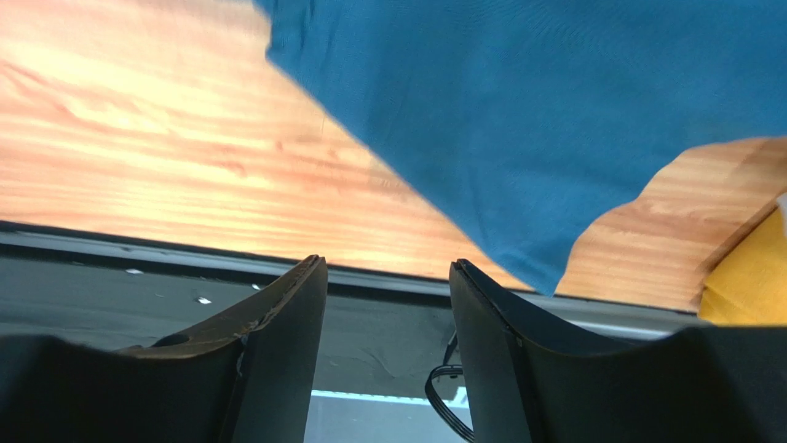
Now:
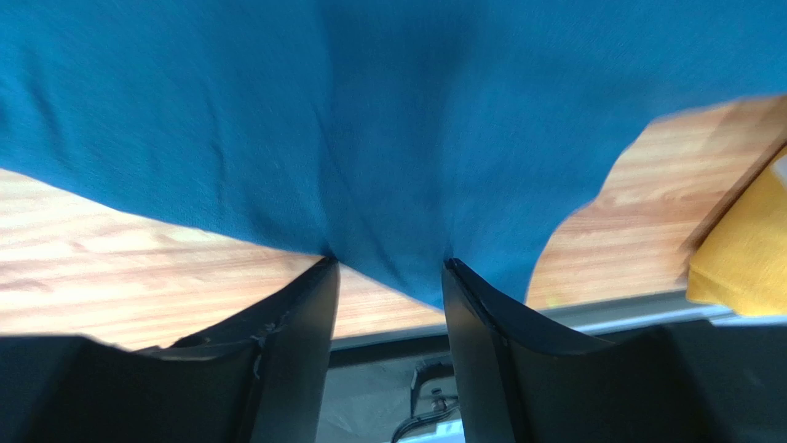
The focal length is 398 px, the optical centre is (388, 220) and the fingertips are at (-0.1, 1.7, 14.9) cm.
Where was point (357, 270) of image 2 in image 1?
[447, 215]
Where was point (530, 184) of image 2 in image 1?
[588, 176]
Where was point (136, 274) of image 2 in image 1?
[302, 177]
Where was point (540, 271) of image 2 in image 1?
[578, 256]
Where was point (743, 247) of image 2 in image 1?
[749, 269]
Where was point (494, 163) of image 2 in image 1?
[565, 155]
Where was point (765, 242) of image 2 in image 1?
[768, 266]
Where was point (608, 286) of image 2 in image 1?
[632, 288]
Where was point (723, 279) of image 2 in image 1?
[729, 295]
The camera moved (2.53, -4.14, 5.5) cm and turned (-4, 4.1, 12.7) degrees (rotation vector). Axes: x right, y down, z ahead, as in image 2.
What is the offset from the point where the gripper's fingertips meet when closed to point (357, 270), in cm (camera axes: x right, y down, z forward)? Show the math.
Same point in image 1: (447, 215)
Lens distortion: small
With the camera's turn undone = (447, 215) rotated by (4, -4.1, -12.7) degrees = (413, 178)
Disparity in y = 178 - 270 = -92 px
Pixels from centre = 178 - 220 = -42 px
Depth = (focal length * move down - pixels from centre * move ahead) / disparity = (398 * (-4.14) - (-42) * 5.5) / (-92) = (-1647.72 - (-231)) / (-92) = -1416.72 / (-92) = 15.4 cm
Right of the camera = (x - centre x) * depth / focal length = (357 - 388) * 15.4 / 398 = -1.2 cm
Down from the camera = (y - centre y) * depth / focal length = (270 - 220) * 15.4 / 398 = 1.9 cm
From the fingertips = (right, down, depth) - fingertips = (-1.2, 1.9, 15.4) - (-0.1, 1.7, 14.9) = (-1.1, 0.2, 0.5) cm
Between the fingers? yes
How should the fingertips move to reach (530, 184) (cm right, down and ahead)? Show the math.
Same point in image 1: (588, 176)
Lens distortion: small
With the camera's turn undone = (588, 176) rotated by (4, -4.1, -12.7) degrees = (539, 110)
Disparity in y = 110 - 184 = -74 px
Pixels from centre = 110 - 220 = -110 px
Depth = (focal length * move down - pixels from centre * move ahead) / disparity = (398 * (-4.14) - (-110) * 5.5) / (-74) = (-1647.72 - (-605)) / (-74) = -1042.72 / (-74) = 14.1 cm
Right of the camera = (x - centre x) * depth / focal length = (530 - 388) * 14.1 / 398 = 5.0 cm
Down from the camera = (y - centre y) * depth / focal length = (184 - 220) * 14.1 / 398 = -1.3 cm
From the fingertips = (right, down, depth) - fingertips = (5.0, -1.3, 14.1) - (-0.1, 1.7, 14.9) = (5.1, -3.0, -0.8) cm
Between the fingers? no
